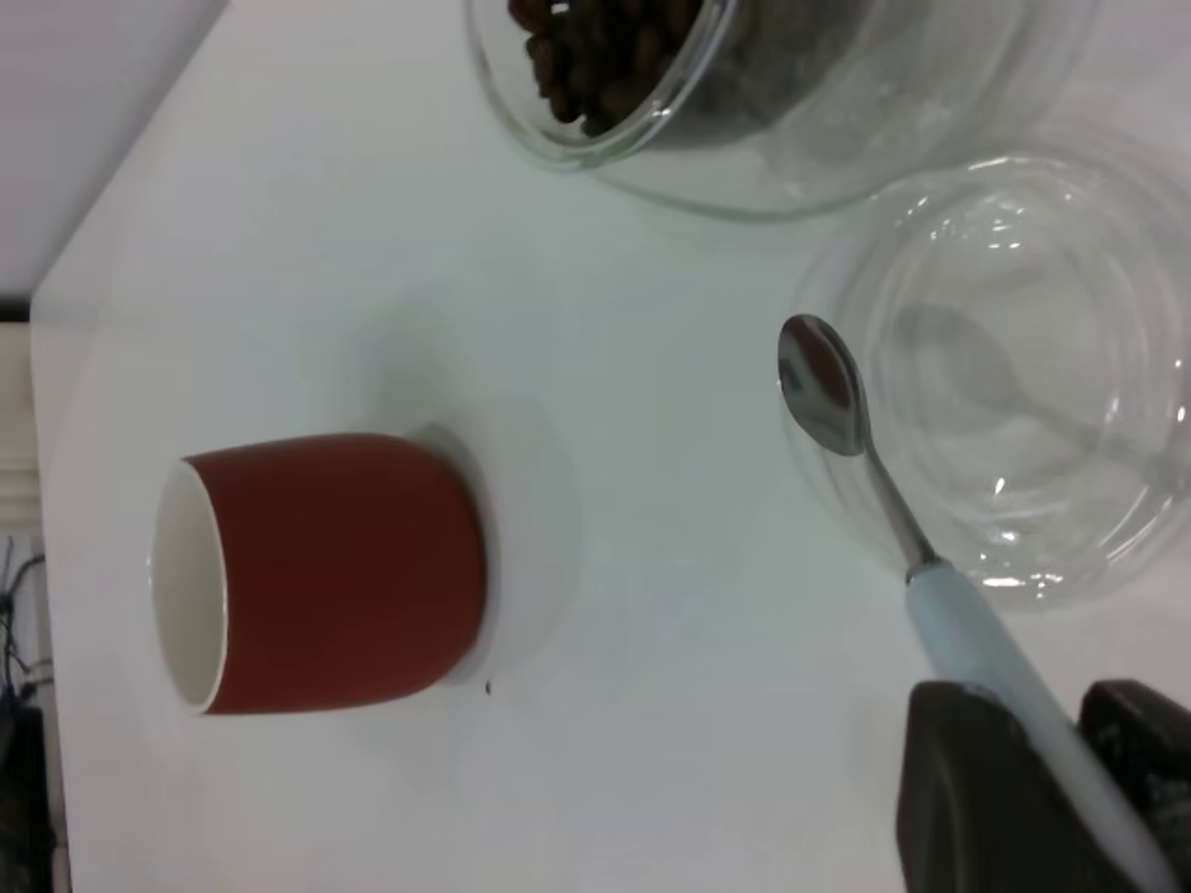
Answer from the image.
<question>Between the spoon at (1106, 810) and the red cup at (321, 559), how far is it in cm?</question>
<answer>26.2 cm.</answer>
<question>check: width of the red cup at (321, 559) < 16 cm?</question>
<answer>Yes.</answer>
<question>What's the z-distance of the spoon at (1106, 810) from the camera in cm?</question>
<answer>11.7 cm.</answer>
<question>Checking: how far is the red cup at (321, 559) from my camera right now in cm?</question>
<answer>34.2 cm.</answer>
